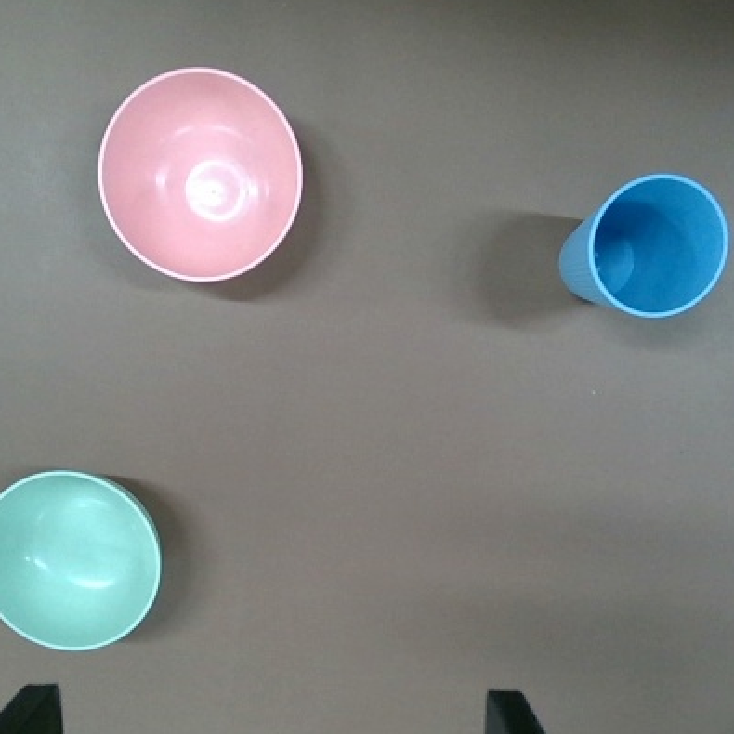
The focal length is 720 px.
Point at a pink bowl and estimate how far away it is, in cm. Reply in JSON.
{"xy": [201, 162], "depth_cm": 51.0}
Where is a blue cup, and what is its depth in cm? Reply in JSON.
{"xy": [647, 255], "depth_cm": 50.5}
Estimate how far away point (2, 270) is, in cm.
53.7
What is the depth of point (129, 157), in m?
0.486
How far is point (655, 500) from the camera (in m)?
0.555
